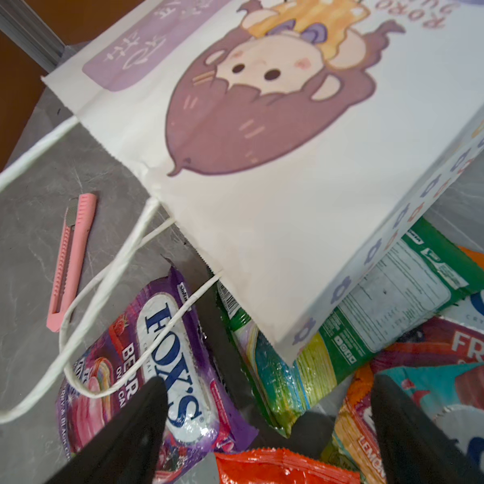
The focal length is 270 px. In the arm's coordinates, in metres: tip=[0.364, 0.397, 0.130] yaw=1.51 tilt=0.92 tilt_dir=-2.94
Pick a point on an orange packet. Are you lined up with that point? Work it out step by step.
Orange packet: pixel (259, 466)
Going straight down, the gripper lands at: (307, 376)
Gap right in the image ≈ -0.032 m
Gap up in the image ≈ -0.045 m
Image right, in the arm's axes = (cos(yaw), sin(yaw)) = (cos(1.51), sin(1.51)) = (0.061, 0.998)
Image up, in the arm's axes = (-sin(yaw), cos(yaw)) = (-0.998, 0.061)
Move = gap right · image right + gap up · image up = -0.032 · (0.061, 0.998) + (-0.045) · (-0.998, 0.061) = (0.043, -0.035) m
Target = tip + move = (0.364, 0.397) + (0.043, -0.035) = (0.407, 0.362) m
Distance to move = √(0.043² + (-0.035)²) = 0.055 m
Lined up (within 0.02 m)? 0.055 ≥ 0.02, so no
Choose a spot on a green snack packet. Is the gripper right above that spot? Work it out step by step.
Green snack packet: pixel (424, 276)
Going straight down, the gripper lands at: (307, 376)
Gap right in the image ≈ 0.074 m
Gap up in the image ≈ 0.052 m
Image right, in the arm's axes = (cos(yaw), sin(yaw)) = (cos(1.51), sin(1.51)) = (0.061, 0.998)
Image up, in the arm's axes = (-sin(yaw), cos(yaw)) = (-0.998, 0.061)
Move = gap right · image right + gap up · image up = 0.074 · (0.061, 0.998) + 0.052 · (-0.998, 0.061) = (-0.047, 0.077) m
Target = tip + move = (0.364, 0.397) + (-0.047, 0.077) = (0.317, 0.474) m
Distance to move = √((-0.047)² + 0.077²) = 0.090 m
Lined up (within 0.02 m)? 0.090 ≥ 0.02, so no
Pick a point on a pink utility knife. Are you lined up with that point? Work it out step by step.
Pink utility knife: pixel (80, 214)
Going straight down, the gripper lands at: (307, 376)
Gap right in the image ≈ -0.254 m
Gap up in the image ≈ 0.154 m
Image right, in the arm's axes = (cos(yaw), sin(yaw)) = (cos(1.51), sin(1.51)) = (0.061, 0.998)
Image up, in the arm's axes = (-sin(yaw), cos(yaw)) = (-0.998, 0.061)
Move = gap right · image right + gap up · image up = -0.254 · (0.061, 0.998) + 0.154 · (-0.998, 0.061) = (-0.169, -0.244) m
Target = tip + move = (0.364, 0.397) + (-0.169, -0.244) = (0.195, 0.153) m
Distance to move = √((-0.169)² + (-0.244)²) = 0.297 m
Lined up (within 0.02 m)? 0.297 ≥ 0.02, so no
